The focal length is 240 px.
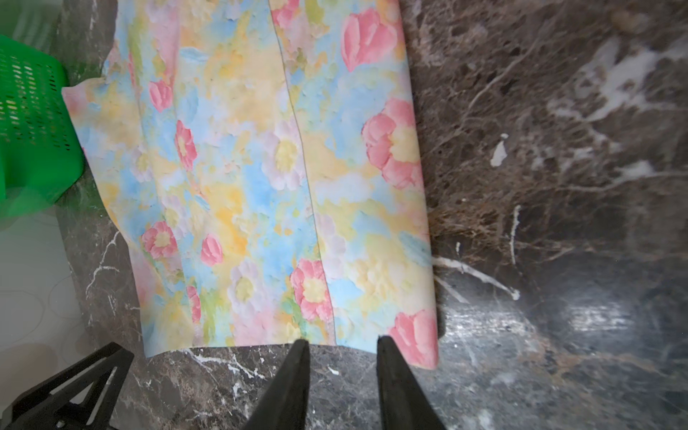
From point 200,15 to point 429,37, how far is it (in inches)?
7.89

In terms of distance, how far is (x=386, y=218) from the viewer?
0.14m

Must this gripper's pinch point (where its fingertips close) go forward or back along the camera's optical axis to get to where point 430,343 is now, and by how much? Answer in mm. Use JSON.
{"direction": "forward", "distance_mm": 37}

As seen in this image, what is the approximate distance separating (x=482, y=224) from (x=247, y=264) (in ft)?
0.60

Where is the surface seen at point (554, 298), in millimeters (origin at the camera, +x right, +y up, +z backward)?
(102, -38, -116)

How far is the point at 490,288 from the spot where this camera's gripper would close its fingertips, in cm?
8.7

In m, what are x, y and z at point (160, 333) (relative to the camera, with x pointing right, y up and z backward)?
(-0.233, -0.142, -0.307)

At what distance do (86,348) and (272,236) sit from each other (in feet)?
2.45

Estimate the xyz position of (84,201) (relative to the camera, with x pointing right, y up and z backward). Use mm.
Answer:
(-483, 22, -448)

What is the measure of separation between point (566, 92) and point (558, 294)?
8.6 cm

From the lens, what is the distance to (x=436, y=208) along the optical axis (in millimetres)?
139

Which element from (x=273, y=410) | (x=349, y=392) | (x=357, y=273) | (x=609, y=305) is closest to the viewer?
(x=273, y=410)

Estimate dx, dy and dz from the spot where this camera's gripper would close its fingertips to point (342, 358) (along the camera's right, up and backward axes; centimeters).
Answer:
(-0.1, -5.4, -9.1)

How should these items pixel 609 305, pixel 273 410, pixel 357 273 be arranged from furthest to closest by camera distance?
pixel 357 273
pixel 609 305
pixel 273 410

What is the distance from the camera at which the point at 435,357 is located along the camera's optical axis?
5.23 inches

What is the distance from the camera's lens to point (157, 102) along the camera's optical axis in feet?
0.81

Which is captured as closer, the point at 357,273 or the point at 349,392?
the point at 357,273

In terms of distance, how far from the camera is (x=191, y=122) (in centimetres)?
22.0

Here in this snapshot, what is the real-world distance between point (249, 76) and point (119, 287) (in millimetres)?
438

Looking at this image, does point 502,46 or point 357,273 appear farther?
point 357,273

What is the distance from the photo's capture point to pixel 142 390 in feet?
1.36

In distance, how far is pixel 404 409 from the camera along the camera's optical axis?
0.06 m

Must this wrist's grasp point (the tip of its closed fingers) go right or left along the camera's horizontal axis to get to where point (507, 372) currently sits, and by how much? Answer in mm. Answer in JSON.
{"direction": "right", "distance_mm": 89}

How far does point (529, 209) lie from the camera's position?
11.7 cm

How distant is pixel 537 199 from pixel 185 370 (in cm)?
41.8

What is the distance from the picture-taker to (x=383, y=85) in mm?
135

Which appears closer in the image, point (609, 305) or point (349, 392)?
point (609, 305)
